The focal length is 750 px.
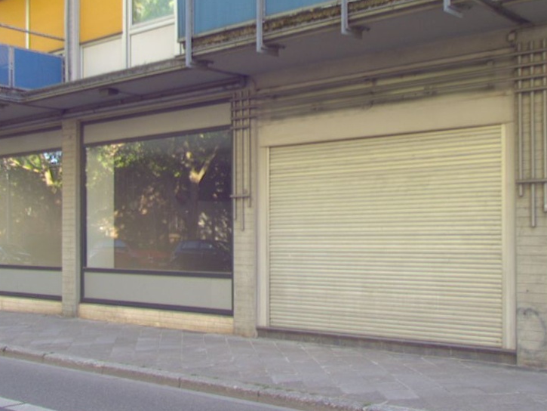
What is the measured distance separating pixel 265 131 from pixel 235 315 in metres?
2.53

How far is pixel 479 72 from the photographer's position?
8640 mm

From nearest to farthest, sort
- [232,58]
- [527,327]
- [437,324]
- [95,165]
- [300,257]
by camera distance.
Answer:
[527,327] → [437,324] → [232,58] → [300,257] → [95,165]

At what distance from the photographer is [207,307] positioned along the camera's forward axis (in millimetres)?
11065

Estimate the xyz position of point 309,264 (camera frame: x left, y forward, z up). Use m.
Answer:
(-0.46, 9.99, -0.75)

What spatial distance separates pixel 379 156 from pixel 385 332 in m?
2.09

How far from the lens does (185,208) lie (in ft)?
68.1

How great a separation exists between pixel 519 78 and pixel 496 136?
0.65 meters

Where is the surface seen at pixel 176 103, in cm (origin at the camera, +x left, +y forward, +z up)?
(151, 1149, 151)

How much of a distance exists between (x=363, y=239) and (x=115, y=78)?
4.27m

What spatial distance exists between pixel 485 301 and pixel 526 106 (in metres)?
2.10

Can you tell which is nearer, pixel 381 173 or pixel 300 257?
pixel 381 173

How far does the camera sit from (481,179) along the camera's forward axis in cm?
860

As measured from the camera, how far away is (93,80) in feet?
36.8

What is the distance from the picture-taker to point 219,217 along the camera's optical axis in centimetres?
2186

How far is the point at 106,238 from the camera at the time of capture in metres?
13.3

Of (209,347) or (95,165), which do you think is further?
(95,165)

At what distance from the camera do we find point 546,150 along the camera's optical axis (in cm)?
808

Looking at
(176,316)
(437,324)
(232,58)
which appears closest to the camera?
(437,324)

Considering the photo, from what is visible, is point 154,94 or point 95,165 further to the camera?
point 95,165

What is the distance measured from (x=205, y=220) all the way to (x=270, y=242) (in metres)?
11.2

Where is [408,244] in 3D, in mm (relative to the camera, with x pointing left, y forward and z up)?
(-1602, 9134, -454)

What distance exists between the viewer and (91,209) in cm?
1311
